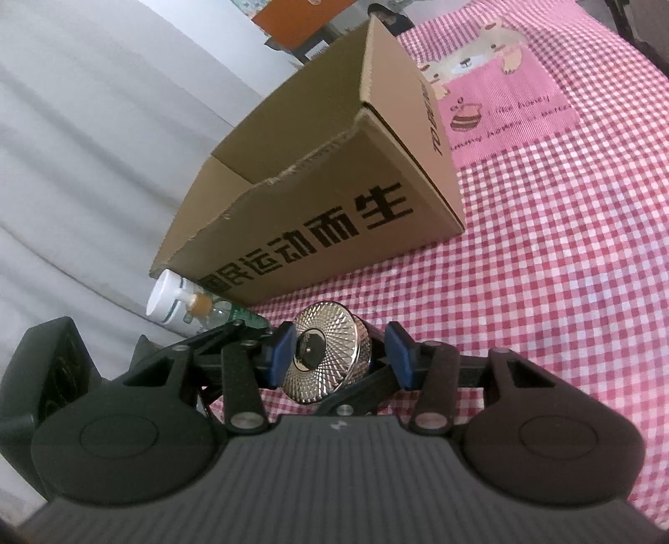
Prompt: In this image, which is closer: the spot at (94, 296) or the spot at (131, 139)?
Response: the spot at (94, 296)

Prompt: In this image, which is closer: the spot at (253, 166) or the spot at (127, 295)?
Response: the spot at (253, 166)

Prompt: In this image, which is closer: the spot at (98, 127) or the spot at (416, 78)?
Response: the spot at (416, 78)

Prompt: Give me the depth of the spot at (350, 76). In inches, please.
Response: about 12.6 inches

